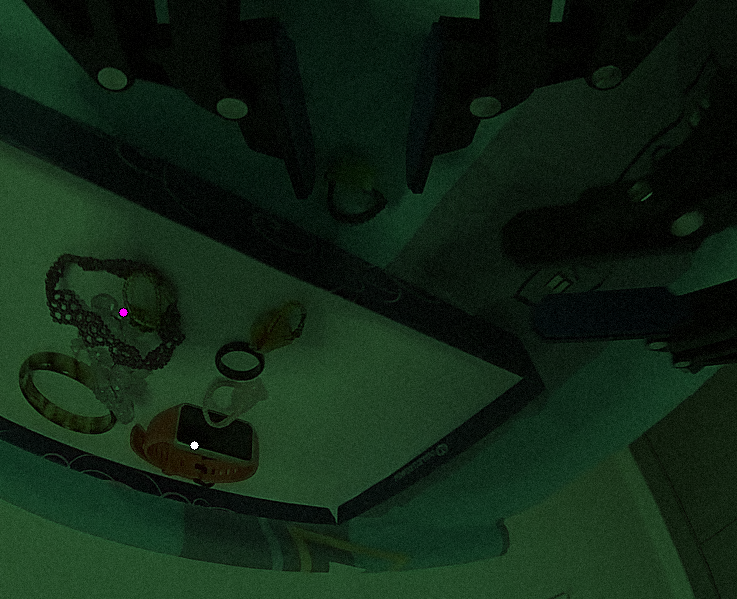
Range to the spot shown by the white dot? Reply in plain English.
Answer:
It's roughly 17.2 centimetres from the lens.
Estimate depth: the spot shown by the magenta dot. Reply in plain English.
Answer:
Roughly 14.2 centimetres from the viewpoint.
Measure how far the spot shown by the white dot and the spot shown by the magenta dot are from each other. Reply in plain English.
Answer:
Estimated: 7.3 centimetres.
